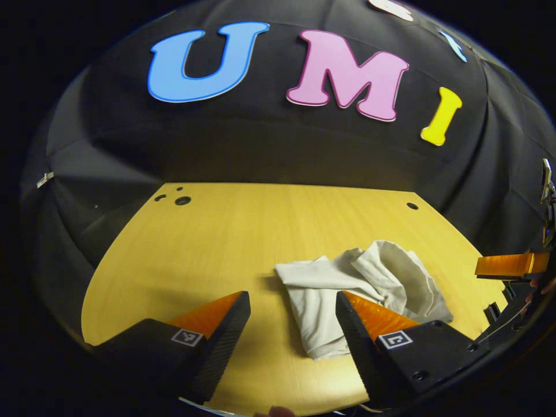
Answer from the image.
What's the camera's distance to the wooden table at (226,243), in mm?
391mm
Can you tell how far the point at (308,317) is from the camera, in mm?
211mm
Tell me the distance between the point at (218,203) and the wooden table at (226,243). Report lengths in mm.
186mm
